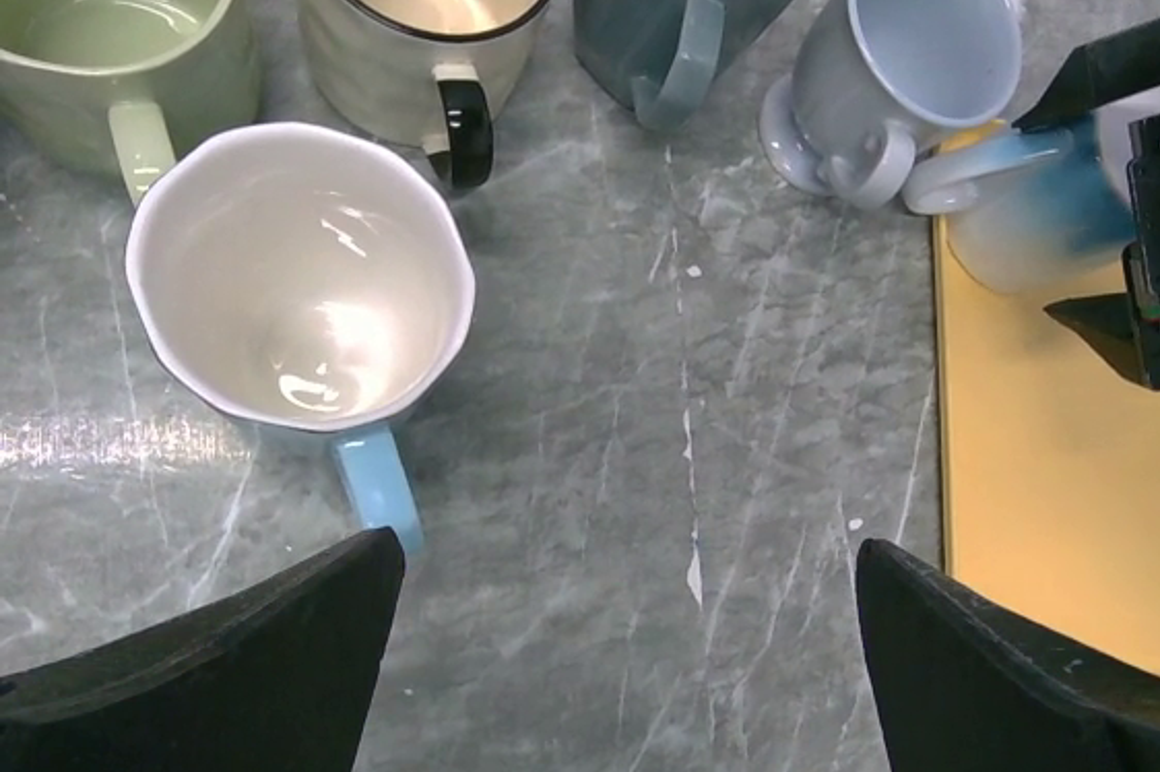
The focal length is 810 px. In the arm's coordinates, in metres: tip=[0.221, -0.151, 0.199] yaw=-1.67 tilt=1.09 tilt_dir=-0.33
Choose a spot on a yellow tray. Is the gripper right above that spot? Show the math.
Yellow tray: at (1099, 510)
Where the gripper would land: (458, 568)
Error right in the picture ≈ 0.345 m
Error up in the picture ≈ 0.036 m
Picture right, in the arm's axes = (cos(yaw), sin(yaw)) = (cos(-1.67), sin(-1.67)) = (-0.099, -0.995)
Picture up, in the arm's axes = (-sin(yaw), cos(yaw)) = (0.995, -0.099)
Move = error right * picture right + error up * picture up = 0.345 * (-0.099, -0.995) + 0.036 * (0.995, -0.099) = (0.002, -0.347) m
Goal = tip + move = (0.221, -0.151) + (0.002, -0.347) = (0.223, -0.498) m
Length of the move = sqrt(0.002^2 + (-0.347)^2) = 0.347 m
Lined up (within 0.02 m)? 0.347 >= 0.02, so no
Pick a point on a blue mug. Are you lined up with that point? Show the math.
Blue mug: at (1035, 203)
Where the gripper would land: (458, 568)
Error right in the picture ≈ 0.244 m
Error up in the picture ≈ 0.171 m
Picture right, in the arm's axes = (cos(yaw), sin(yaw)) = (cos(-1.67), sin(-1.67)) = (-0.099, -0.995)
Picture up, in the arm's axes = (-sin(yaw), cos(yaw)) = (0.995, -0.099)
Move = error right * picture right + error up * picture up = 0.244 * (-0.099, -0.995) + 0.171 * (0.995, -0.099) = (0.146, -0.260) m
Goal = tip + move = (0.221, -0.151) + (0.146, -0.260) = (0.367, -0.411) m
Length of the move = sqrt(0.146^2 + (-0.260)^2) = 0.298 m
Lined up (within 0.02 m)? 0.298 >= 0.02, so no
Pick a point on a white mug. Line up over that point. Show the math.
White mug: at (300, 273)
Where the gripper would land: (458, 568)
Error right in the picture ≈ -0.064 m
Error up in the picture ≈ 0.094 m
Picture right, in the arm's axes = (cos(yaw), sin(yaw)) = (cos(-1.67), sin(-1.67)) = (-0.099, -0.995)
Picture up, in the arm's axes = (-sin(yaw), cos(yaw)) = (0.995, -0.099)
Move = error right * picture right + error up * picture up = -0.064 * (-0.099, -0.995) + 0.094 * (0.995, -0.099) = (0.100, 0.054) m
Goal = tip + move = (0.221, -0.151) + (0.100, 0.054) = (0.321, -0.097) m
Length of the move = sqrt(0.100^2 + 0.054^2) = 0.114 m
Lined up to begin with (within 0.02 m)? 0.114 >= 0.02, so no
